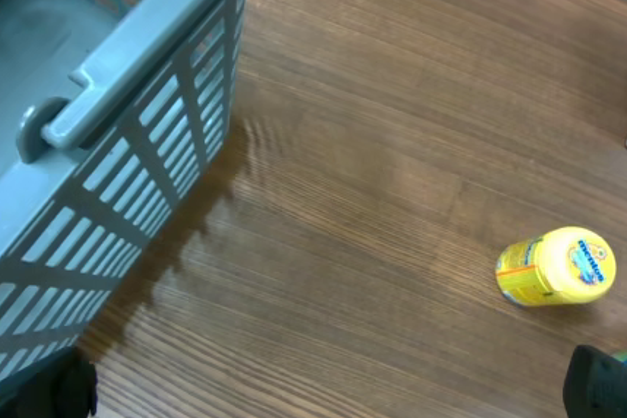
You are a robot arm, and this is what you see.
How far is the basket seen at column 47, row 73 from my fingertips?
16.2 inches
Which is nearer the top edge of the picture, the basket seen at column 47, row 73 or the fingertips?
the basket seen at column 47, row 73
